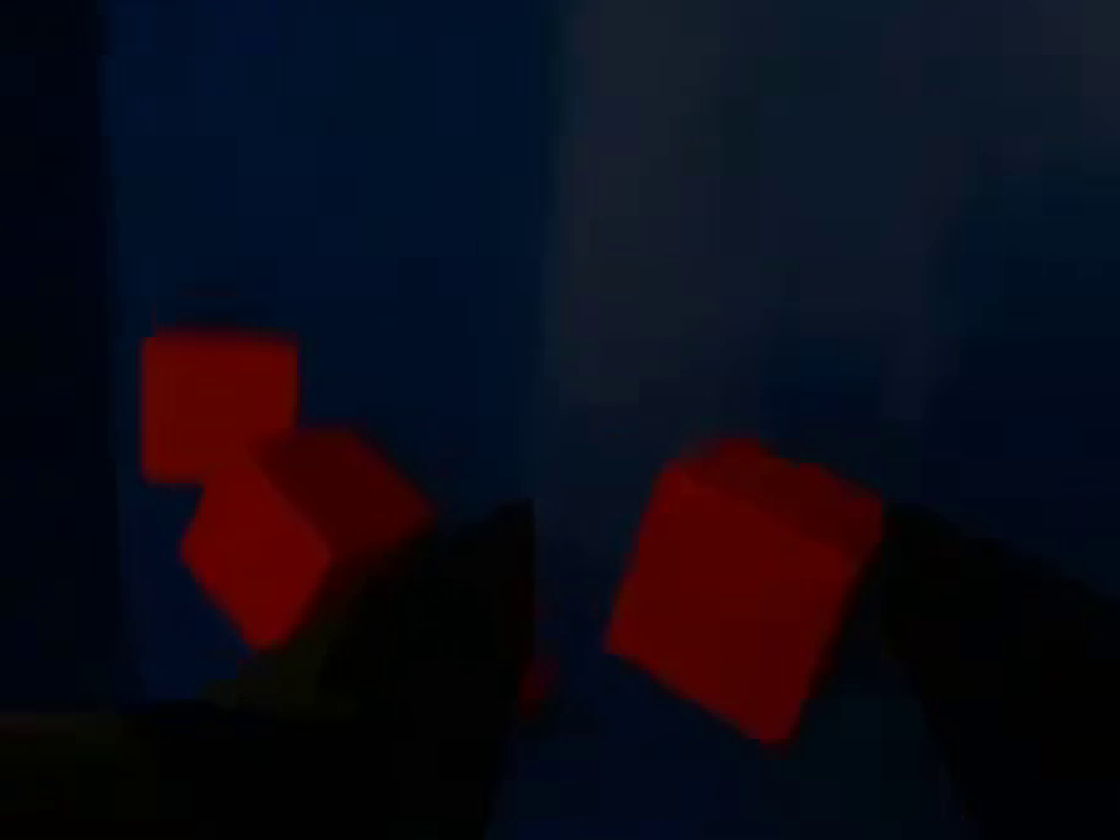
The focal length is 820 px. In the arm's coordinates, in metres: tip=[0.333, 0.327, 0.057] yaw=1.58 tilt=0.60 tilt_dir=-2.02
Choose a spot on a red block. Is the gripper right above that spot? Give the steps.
Red block: at (743, 582)
Going straight down, the gripper lands at: (720, 536)
Offset right in the picture ≈ 0.005 m
Offset up in the picture ≈ -0.005 m
Picture right, in the arm's axes = (cos(yaw), sin(yaw)) = (cos(1.58), sin(1.58)) = (-0.009, 1.000)
Picture up, in the arm's axes = (-sin(yaw), cos(yaw)) = (-1.000, -0.009)
Move = offset right × picture right + offset up × picture up = 0.005 × (-0.009, 1.000) + (-0.005) × (-1.000, -0.009) = (0.005, 0.005) m
New position = tip + move = (0.333, 0.327) + (0.005, 0.005) = (0.338, 0.332) m
Length of the move = √(0.005² + 0.005²) = 0.007 m
Lined up (within 0.02 m)? 0.007 < 0.02, so yes
